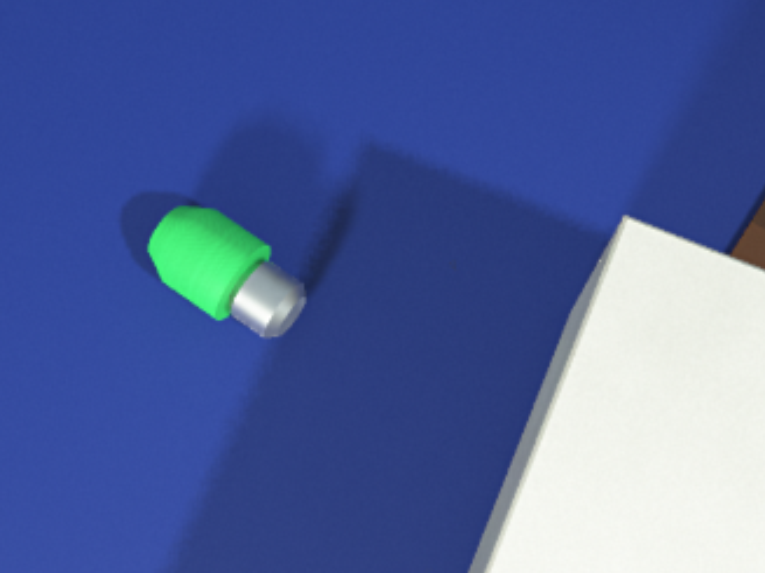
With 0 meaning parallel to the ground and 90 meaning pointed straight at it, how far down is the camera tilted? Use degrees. Approximately 74 degrees.
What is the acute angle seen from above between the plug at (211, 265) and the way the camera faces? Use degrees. Approximately 53 degrees.
